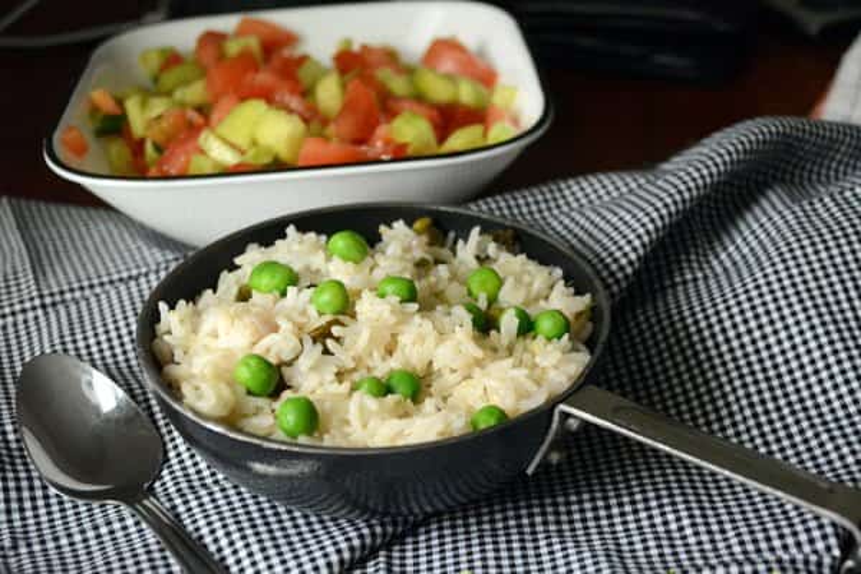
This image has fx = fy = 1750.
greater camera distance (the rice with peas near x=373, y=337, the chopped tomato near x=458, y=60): chopped tomato
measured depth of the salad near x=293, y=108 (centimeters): 53.2
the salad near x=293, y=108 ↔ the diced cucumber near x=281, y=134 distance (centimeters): 2.2
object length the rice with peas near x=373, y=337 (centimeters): 10.3
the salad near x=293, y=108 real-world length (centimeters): 14.0
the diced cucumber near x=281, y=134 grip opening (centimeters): 1.6
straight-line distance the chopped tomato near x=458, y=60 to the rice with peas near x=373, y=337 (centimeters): 17.9
